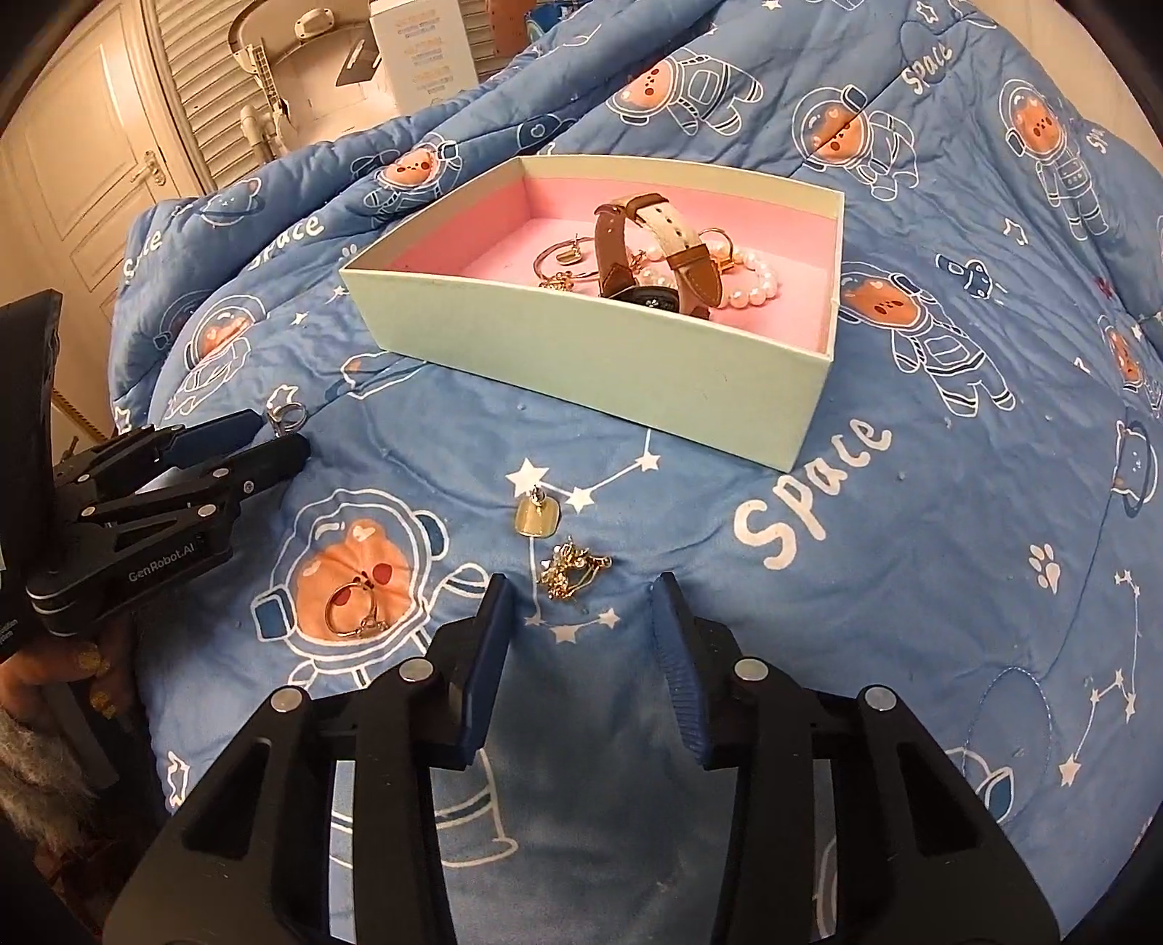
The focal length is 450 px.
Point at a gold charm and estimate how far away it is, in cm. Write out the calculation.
Location: (538, 513)
Endpoints: (531, 537), (544, 492)
Apparent size = √((544 − 531)² + (537 − 492)²) = 47 px
True size ≈ 1.5 cm
Depth = focal length × true size ÷ apparent size = 450 × 1.5 ÷ 47 = 14.4 cm
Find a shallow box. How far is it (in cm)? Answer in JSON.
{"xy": [445, 290], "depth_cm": 14.6}
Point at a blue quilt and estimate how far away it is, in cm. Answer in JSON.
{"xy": [959, 543], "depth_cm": 10.7}
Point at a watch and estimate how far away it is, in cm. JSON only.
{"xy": [696, 273], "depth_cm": 14.1}
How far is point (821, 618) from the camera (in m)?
0.105
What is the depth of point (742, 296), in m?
0.183
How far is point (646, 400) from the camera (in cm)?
14.2
